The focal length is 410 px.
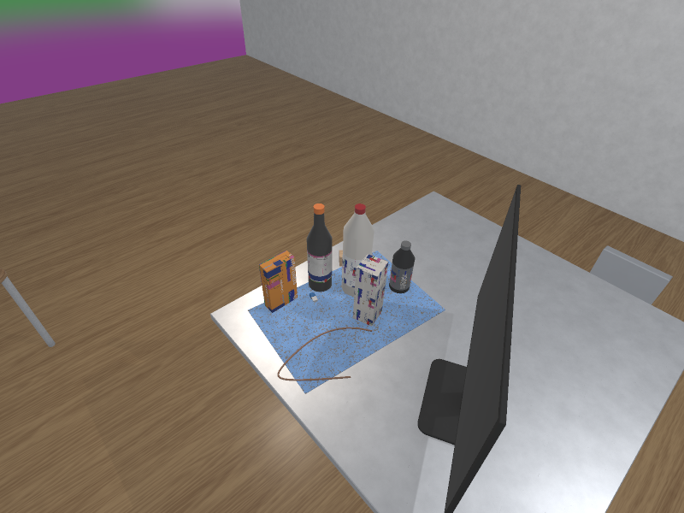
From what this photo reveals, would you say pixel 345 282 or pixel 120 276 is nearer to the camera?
pixel 345 282

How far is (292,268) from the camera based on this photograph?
1.183 meters

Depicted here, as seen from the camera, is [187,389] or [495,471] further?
[187,389]

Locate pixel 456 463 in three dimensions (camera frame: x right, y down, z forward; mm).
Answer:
(214, 389, 763)

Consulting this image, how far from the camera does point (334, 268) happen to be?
1385 millimetres

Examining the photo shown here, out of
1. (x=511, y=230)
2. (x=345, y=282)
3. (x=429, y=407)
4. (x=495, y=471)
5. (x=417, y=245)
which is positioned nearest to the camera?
(x=511, y=230)

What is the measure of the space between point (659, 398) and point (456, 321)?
0.532 m

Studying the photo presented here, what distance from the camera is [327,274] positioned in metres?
1.261

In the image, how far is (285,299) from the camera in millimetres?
1237

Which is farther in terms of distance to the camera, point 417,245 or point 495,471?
point 417,245

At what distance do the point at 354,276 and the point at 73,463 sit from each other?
126.4 cm

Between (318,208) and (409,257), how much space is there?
31.4 centimetres

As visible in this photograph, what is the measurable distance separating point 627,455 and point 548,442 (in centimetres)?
17.4

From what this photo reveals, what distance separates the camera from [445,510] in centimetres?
74.2

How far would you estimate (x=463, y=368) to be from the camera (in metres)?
1.087

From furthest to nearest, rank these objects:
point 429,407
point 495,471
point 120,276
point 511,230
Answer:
point 120,276 → point 429,407 → point 495,471 → point 511,230

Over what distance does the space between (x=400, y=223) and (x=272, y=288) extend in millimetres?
638

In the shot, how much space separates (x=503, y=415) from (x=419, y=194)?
251.4 cm

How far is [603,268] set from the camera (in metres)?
1.942

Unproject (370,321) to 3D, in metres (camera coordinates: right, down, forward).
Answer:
(0.083, 0.188, 1.182)

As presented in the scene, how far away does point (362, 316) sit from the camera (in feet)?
3.908

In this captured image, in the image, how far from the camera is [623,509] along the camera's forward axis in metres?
1.418

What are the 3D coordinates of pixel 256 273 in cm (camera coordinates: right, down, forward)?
(-47.4, 9.3, 226.5)
